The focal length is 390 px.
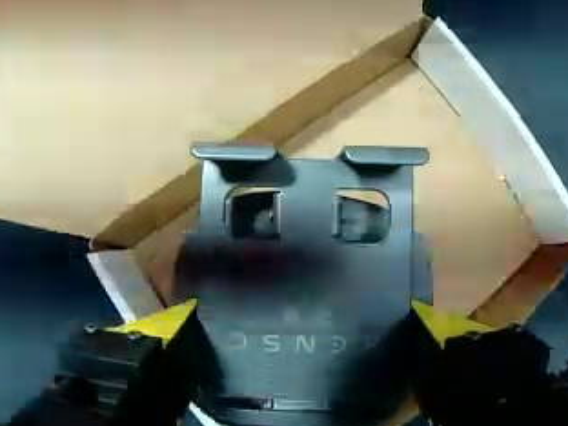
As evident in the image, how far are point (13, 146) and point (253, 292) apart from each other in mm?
121

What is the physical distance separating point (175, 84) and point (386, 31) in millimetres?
96

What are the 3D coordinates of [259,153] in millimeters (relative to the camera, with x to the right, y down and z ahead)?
(-6, -14, 91)

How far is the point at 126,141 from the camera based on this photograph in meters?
0.143

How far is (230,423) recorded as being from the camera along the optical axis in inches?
3.54

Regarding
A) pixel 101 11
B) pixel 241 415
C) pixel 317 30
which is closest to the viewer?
pixel 241 415

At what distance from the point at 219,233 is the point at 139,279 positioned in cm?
10.5

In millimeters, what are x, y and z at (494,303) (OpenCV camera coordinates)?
(111, 51, 180)

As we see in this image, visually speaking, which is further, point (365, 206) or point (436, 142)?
point (436, 142)

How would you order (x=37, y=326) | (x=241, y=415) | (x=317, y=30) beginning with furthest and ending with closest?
(x=37, y=326)
(x=317, y=30)
(x=241, y=415)

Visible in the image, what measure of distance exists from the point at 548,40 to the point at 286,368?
10.23 inches

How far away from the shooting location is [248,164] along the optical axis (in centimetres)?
9.4

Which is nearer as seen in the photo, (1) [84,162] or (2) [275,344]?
(2) [275,344]

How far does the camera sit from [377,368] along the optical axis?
9.0cm

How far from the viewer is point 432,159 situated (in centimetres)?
19.1

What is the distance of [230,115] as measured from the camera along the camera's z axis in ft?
0.493

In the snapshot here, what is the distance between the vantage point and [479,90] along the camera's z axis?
160mm

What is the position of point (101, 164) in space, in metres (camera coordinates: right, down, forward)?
(-0.074, -0.018, 0.143)

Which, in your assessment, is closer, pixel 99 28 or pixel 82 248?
pixel 99 28

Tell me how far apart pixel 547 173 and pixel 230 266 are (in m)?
0.151

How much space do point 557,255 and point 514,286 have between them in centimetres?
2.9

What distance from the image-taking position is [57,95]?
5.16 inches

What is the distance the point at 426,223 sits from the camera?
0.189 metres
